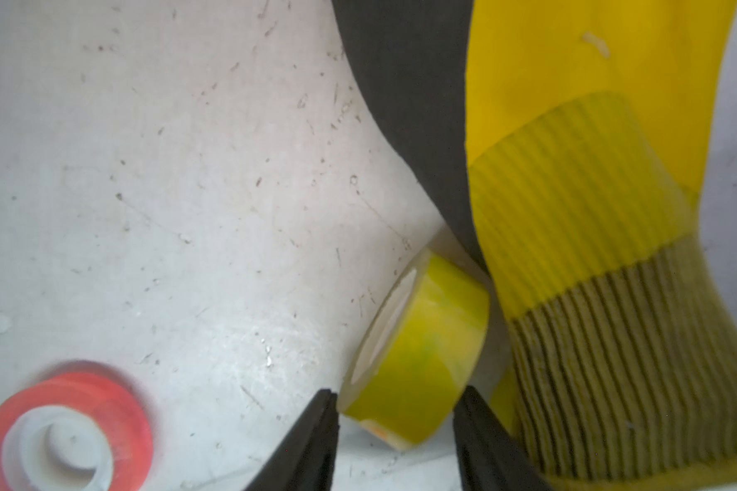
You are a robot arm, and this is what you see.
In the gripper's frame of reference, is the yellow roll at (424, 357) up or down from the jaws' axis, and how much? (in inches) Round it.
Shift 1 in up to line up.
